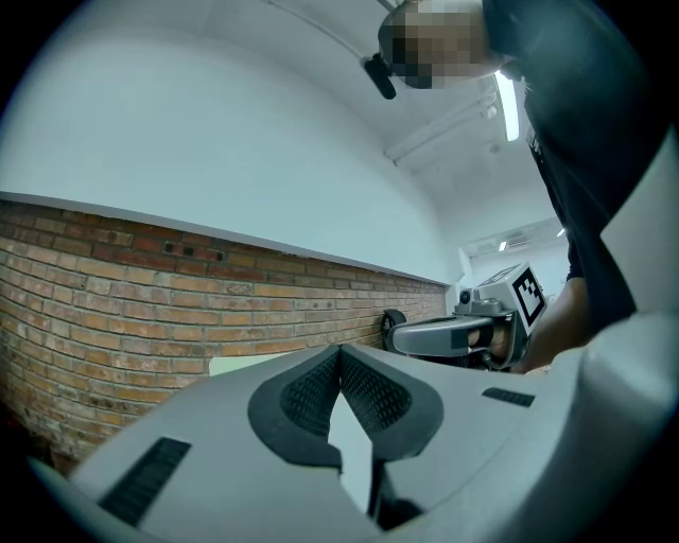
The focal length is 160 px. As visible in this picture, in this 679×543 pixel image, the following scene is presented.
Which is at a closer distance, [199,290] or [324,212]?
[199,290]

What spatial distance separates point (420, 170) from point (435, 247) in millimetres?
1226

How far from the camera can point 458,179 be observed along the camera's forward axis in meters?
2.173

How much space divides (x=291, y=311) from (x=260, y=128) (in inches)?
34.99

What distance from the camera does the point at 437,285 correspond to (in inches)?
87.60

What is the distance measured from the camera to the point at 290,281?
28.45 inches

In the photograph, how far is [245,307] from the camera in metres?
0.573

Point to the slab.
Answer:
(239, 366)

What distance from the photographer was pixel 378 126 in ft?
4.996

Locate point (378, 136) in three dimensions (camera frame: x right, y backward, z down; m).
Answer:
(0.499, -1.597, -1.626)

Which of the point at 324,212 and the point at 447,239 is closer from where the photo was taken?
the point at 324,212

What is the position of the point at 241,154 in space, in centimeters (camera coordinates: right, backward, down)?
(-38.7, -51.0, -46.6)

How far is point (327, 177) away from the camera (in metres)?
0.820

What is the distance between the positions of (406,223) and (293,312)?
1306 millimetres

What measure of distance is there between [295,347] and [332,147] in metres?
1.196

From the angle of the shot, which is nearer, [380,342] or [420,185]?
[380,342]

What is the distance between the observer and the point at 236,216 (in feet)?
1.565

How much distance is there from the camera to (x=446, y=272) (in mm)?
2213
